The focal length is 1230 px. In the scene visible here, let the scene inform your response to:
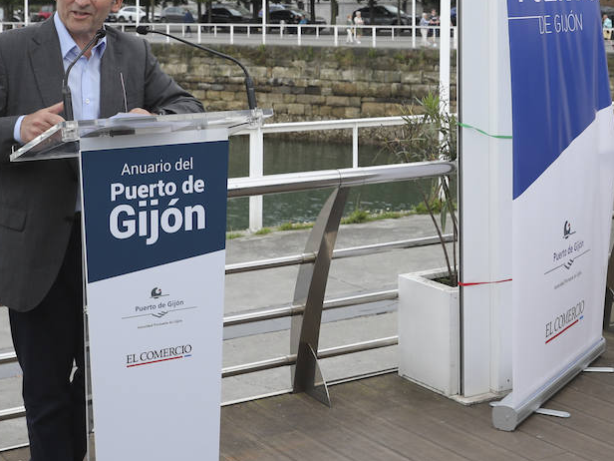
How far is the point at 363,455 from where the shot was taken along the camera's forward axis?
13.1 ft

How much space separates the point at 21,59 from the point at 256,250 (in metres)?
7.09

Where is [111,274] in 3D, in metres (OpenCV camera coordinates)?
(-0.42, 0.09, 2.74)

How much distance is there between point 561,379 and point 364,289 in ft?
11.8

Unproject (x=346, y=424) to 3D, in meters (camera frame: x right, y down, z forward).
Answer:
(0.14, 0.67, 4.30)

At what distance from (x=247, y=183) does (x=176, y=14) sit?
5809cm

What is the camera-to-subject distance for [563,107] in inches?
169

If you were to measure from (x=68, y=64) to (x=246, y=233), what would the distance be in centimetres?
812

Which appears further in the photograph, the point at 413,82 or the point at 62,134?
the point at 413,82

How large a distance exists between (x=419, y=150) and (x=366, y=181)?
0.60 metres

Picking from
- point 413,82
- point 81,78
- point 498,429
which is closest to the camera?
point 81,78

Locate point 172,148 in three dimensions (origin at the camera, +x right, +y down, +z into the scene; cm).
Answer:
(-30, -19, 282)

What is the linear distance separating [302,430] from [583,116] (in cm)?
153

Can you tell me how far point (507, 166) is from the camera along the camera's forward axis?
168 inches

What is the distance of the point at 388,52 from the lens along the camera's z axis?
36077 mm

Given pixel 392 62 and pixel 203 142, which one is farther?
pixel 392 62

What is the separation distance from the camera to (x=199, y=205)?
2877 mm

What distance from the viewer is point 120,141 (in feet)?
8.97

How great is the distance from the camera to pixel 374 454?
4.00m

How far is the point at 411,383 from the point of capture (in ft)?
15.6

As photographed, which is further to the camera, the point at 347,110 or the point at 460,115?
the point at 347,110

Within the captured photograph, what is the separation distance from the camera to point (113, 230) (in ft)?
8.99

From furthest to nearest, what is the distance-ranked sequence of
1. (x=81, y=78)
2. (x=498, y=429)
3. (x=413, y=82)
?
(x=413, y=82)
(x=498, y=429)
(x=81, y=78)
